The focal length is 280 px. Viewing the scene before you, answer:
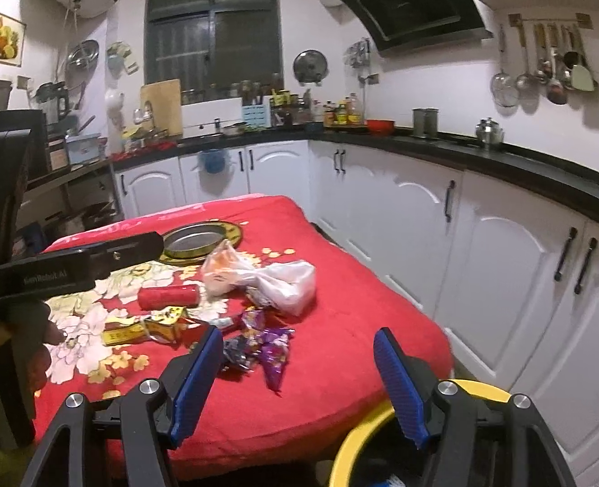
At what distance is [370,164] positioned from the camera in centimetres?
113.3

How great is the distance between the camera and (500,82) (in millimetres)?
820

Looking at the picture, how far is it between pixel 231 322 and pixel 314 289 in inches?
4.59

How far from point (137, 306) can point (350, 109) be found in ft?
6.406

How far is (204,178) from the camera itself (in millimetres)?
1607

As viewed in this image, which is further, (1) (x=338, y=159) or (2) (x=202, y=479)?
(1) (x=338, y=159)

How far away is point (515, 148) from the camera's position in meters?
0.880

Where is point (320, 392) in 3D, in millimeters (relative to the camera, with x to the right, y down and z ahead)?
(20, 143, 238)

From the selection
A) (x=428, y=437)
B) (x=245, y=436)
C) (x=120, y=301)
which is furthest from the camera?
(x=120, y=301)

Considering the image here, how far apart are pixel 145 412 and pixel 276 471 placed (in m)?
0.284

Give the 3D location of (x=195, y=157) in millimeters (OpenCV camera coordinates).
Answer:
(-628, -528, 1546)

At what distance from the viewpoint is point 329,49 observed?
1977 millimetres

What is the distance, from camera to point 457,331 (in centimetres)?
77.0

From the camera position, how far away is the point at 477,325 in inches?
26.71

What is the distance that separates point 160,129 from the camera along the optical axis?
5.954 ft

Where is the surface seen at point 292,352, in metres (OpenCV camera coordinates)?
(-0.007, 0.118, 0.285)

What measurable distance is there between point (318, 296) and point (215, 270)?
147mm

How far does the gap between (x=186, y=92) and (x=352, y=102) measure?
1320 millimetres

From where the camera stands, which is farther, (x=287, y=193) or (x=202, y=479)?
(x=287, y=193)

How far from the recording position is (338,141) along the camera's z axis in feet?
4.463

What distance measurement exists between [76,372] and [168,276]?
22.7cm

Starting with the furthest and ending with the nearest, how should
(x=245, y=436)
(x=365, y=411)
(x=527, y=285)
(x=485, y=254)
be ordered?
(x=485, y=254) → (x=527, y=285) → (x=365, y=411) → (x=245, y=436)

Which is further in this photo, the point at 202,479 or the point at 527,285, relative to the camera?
the point at 527,285
